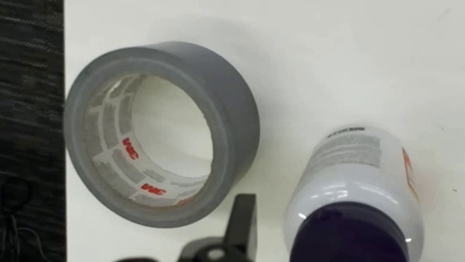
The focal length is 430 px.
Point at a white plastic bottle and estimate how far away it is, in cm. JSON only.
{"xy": [355, 226], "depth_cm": 16.1}
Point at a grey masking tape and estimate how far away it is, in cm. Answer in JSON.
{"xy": [162, 200], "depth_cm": 25.8}
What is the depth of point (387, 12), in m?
0.240
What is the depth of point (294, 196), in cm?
19.4
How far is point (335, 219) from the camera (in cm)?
16.3
